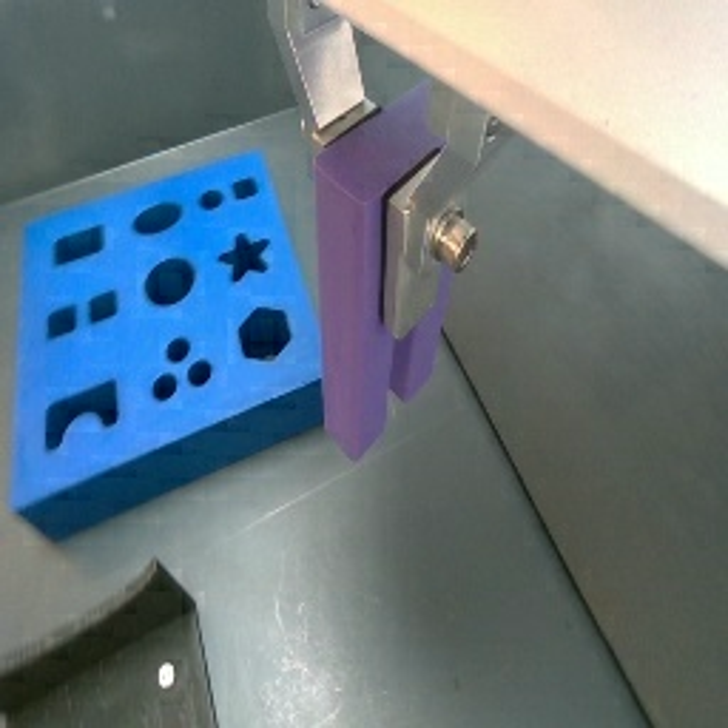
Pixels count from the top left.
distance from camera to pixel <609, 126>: 6.5 cm
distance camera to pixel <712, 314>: 26.6 cm
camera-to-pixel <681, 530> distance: 26.8 cm
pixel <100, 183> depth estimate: 51.7 cm
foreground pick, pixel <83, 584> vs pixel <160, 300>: Pixel <83, 584>
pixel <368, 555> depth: 32.6 cm
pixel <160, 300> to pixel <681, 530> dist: 41.6 cm
